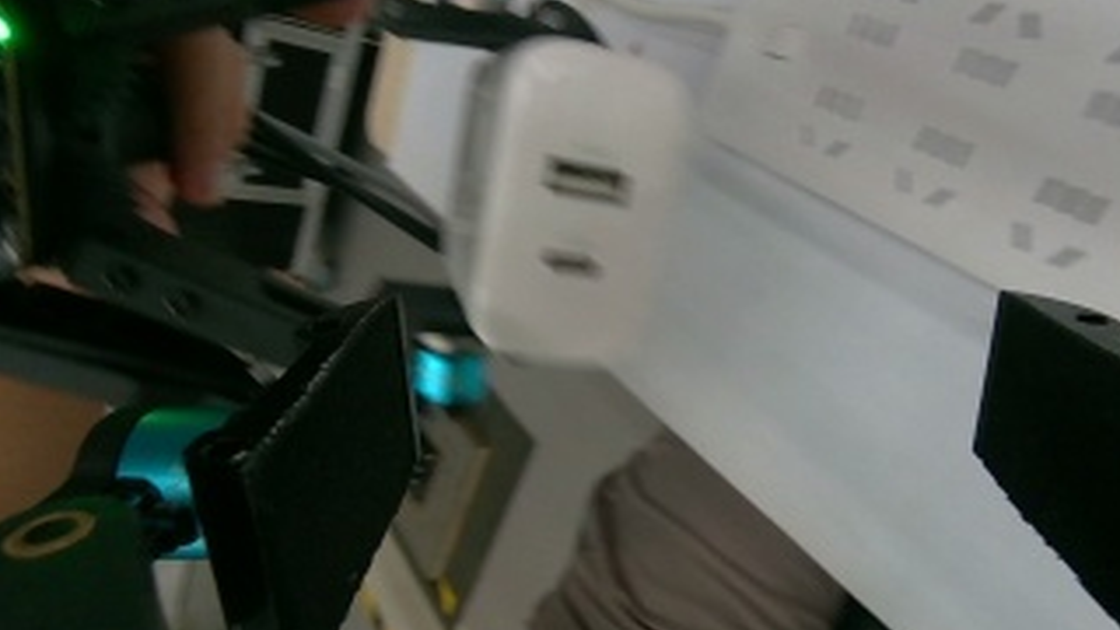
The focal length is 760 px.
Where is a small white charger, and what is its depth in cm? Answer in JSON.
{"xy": [575, 281], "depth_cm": 13.3}
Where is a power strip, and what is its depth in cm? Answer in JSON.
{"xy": [1093, 131], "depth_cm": 20.7}
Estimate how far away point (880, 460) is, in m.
0.286
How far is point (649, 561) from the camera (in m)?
0.528
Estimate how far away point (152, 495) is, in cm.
7.4
